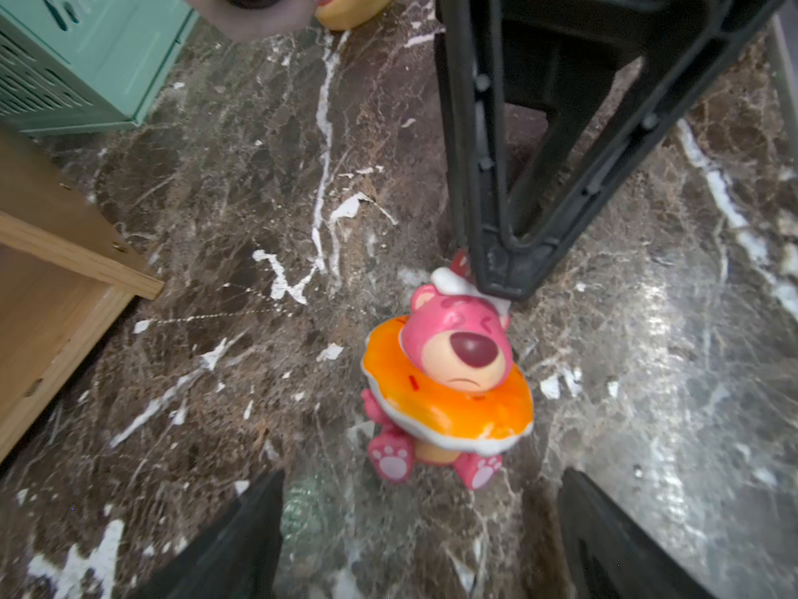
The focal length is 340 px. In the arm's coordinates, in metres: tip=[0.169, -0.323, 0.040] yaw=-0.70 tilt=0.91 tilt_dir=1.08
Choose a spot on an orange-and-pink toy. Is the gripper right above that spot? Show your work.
Orange-and-pink toy: pixel (448, 400)
Going straight down, the gripper lands at: (441, 480)
Gap right in the image ≈ 0.012 m
Gap up in the image ≈ 0.020 m
Image right, in the arm's axes = (cos(yaw), sin(yaw)) = (cos(-0.70), sin(-0.70)) = (0.765, -0.644)
Image up, in the arm's axes = (-sin(yaw), cos(yaw)) = (0.644, 0.765)
Move = gap right * image right + gap up * image up = 0.012 * (0.765, -0.644) + 0.020 * (0.644, 0.765) = (0.022, 0.008) m
Goal = tip + move = (0.169, -0.323) + (0.022, 0.008) = (0.191, -0.315) m
Length of the move = sqrt(0.022^2 + 0.008^2) = 0.023 m
Lined up (within 0.02 m)? 0.023 >= 0.02, so no
